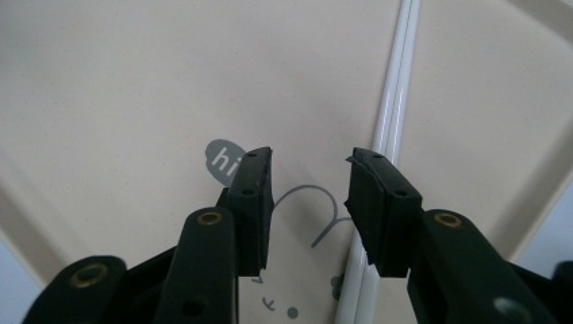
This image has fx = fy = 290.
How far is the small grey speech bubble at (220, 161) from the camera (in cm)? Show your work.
True span ≈ 1.8 cm
Endpoints: (214, 176), (229, 141)
Apparent span = √((229 − 214)² + (176 − 141)²) = 38 px
Distance = focal length × true span ÷ apparent span = 290 × 1.8 ÷ 38 = 13.7 cm
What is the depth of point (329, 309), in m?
0.12
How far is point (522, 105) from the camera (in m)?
0.15
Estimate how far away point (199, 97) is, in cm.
14.6
